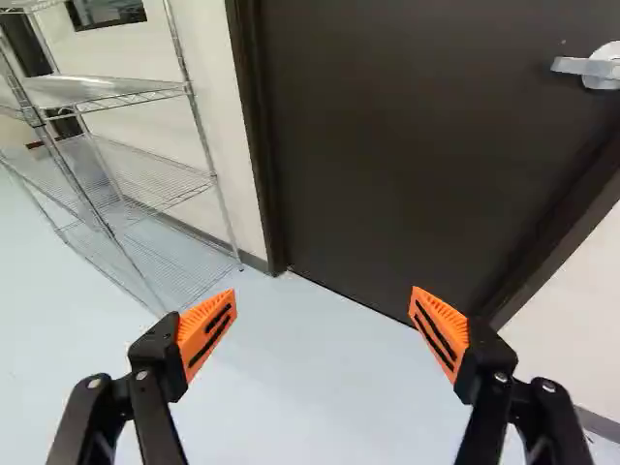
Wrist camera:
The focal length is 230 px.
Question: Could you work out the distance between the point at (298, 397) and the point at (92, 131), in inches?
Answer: 73.3 in or so.

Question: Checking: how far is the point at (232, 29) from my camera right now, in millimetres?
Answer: Depth: 579 mm.

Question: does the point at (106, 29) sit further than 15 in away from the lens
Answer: yep

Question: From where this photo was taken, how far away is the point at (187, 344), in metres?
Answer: Looks like 0.123 m.

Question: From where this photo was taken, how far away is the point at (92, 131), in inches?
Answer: Somewhere near 53.6 in.

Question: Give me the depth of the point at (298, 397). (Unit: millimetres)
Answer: 840 mm or so.

